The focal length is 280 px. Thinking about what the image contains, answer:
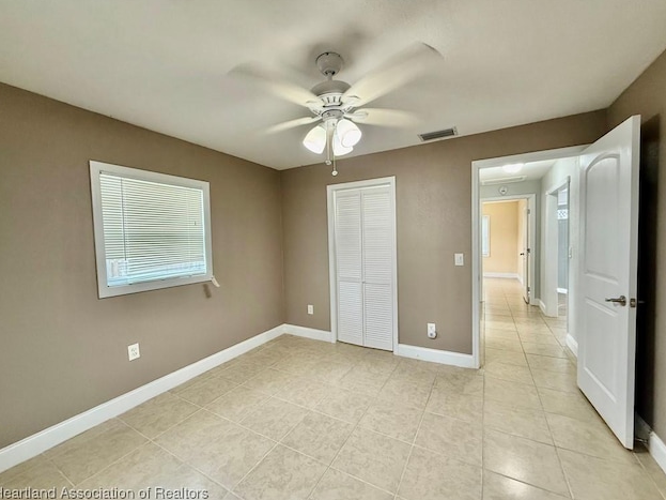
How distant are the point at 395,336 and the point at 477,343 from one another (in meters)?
0.85

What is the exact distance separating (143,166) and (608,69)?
336 cm

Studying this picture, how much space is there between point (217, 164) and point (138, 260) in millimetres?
1297

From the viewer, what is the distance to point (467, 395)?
93.1 inches

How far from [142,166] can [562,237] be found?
696cm

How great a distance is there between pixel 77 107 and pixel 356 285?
2988mm

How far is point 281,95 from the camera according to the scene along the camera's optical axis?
189 centimetres

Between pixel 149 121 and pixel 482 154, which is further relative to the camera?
pixel 482 154

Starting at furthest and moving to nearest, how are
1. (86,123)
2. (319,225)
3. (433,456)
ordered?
(319,225)
(86,123)
(433,456)

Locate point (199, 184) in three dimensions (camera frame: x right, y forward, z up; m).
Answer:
(-1.36, 2.86, 0.66)

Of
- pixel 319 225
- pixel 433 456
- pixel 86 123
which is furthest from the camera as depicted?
pixel 319 225

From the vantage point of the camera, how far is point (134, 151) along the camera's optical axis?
7.66 feet

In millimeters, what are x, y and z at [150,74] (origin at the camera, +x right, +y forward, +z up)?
(-1072, 1648, 1026)

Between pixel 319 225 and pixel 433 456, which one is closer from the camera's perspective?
pixel 433 456

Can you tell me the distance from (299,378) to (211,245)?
163 centimetres

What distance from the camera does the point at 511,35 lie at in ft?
4.59

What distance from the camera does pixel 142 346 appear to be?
240 cm

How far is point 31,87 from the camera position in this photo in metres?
1.74

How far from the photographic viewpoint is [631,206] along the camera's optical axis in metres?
1.64

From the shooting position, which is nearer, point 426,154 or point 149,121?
point 149,121

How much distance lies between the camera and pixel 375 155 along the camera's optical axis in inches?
128

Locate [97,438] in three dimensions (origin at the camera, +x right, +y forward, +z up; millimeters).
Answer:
(-1626, 1936, -1301)

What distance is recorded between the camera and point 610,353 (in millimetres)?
1858
